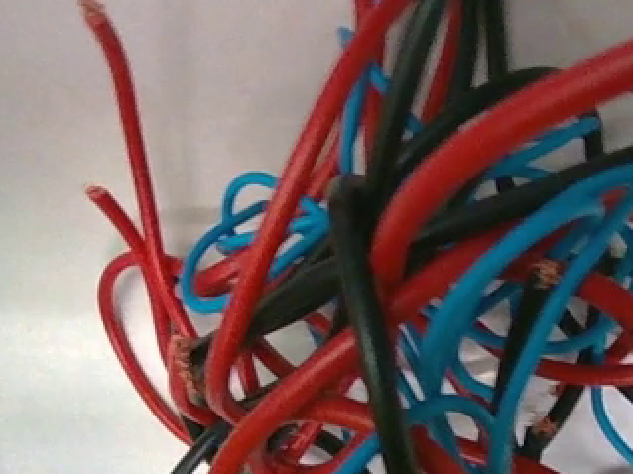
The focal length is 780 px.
Note to self: check how much farther the point at <122, 310> is from the camera than the point at <326, 369>.
roughly 11.2 cm
Looking at this photo, what's the depth of the point at <10, 221>?
roughly 19.5 cm
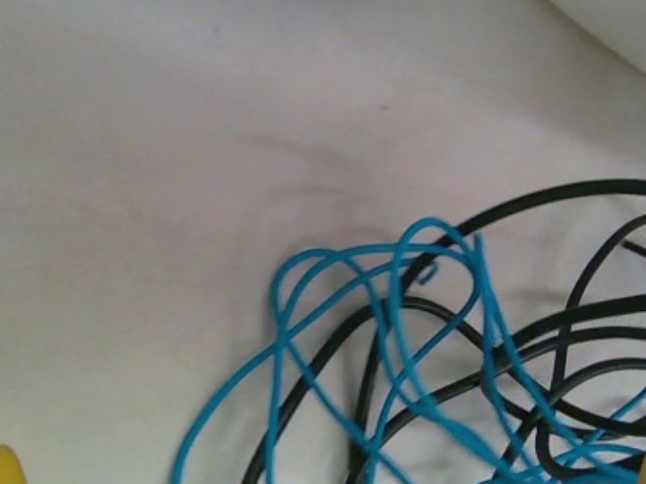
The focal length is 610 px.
Note to self: check how much farther the point at <251, 87> is from the camera than the point at <142, 475>.
roughly 2.4 cm
Looking at this photo, what's the depth of the point at <56, 164>?
roughly 11.5 cm
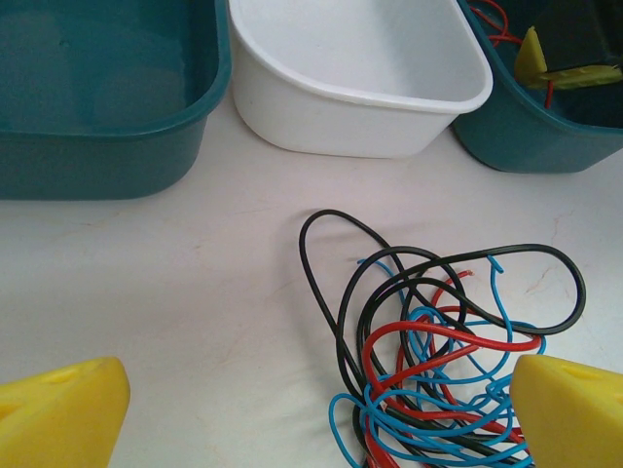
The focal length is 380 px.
Note to self: check how much farther the point at <407, 336> is from the camera than the point at <132, 321>.
roughly 3.2 cm
Looking at this photo, what's the depth of the point at <392, 395>?
roughly 16.8 cm
